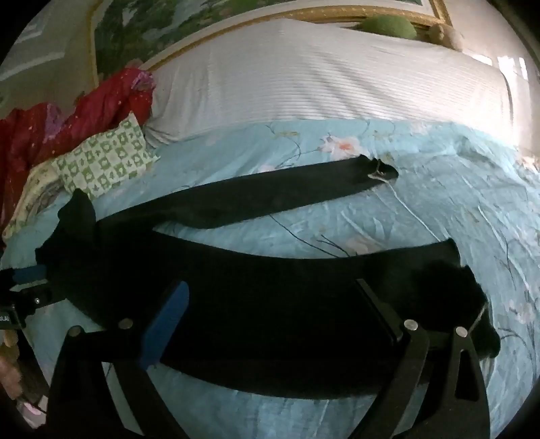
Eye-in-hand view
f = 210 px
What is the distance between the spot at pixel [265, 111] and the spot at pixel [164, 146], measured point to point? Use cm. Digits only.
37.3
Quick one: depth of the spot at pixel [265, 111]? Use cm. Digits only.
54.1
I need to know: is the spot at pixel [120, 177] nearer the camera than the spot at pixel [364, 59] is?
nope
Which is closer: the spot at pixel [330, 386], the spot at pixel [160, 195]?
spot at pixel [330, 386]
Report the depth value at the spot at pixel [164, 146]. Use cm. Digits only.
63.4
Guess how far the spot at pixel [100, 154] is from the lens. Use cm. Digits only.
45.1
